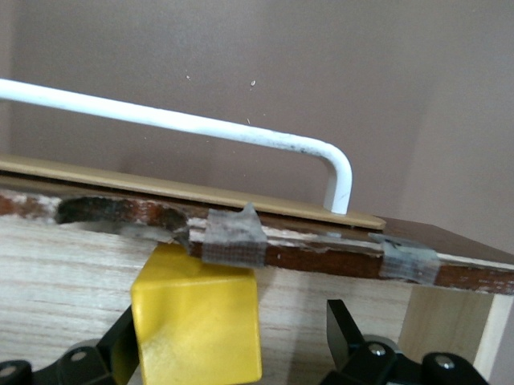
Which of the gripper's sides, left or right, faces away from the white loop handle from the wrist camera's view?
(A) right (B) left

A

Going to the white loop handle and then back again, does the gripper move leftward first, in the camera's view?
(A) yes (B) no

A

